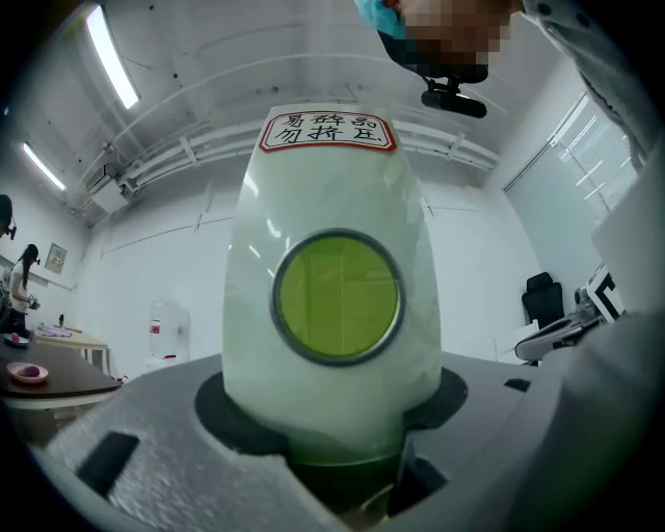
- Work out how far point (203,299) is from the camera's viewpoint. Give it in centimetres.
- About 105.0 centimetres
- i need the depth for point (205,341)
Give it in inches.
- About 37.0 inches
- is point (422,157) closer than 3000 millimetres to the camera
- Yes
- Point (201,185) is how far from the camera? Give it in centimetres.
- About 148.6 centimetres
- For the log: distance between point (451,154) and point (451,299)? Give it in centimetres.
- About 172.4 centimetres
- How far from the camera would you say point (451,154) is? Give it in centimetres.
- About 139.7 centimetres
